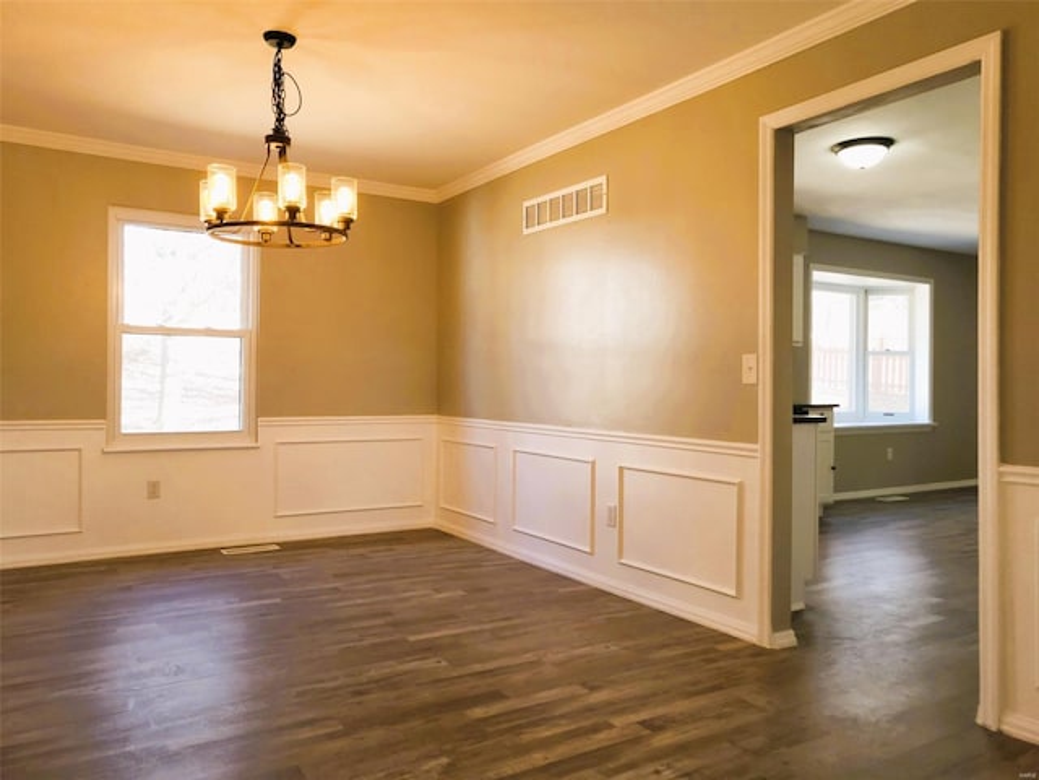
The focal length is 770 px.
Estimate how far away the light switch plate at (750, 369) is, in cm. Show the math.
Edge pixels: (749, 353), (749, 385)
Actual size ≈ 14.2 cm
Size in the image = 385 - 353 = 32 px
Depth = focal length * actual size / size in the image = 770 * 14.2 / 32 = 341.7 cm
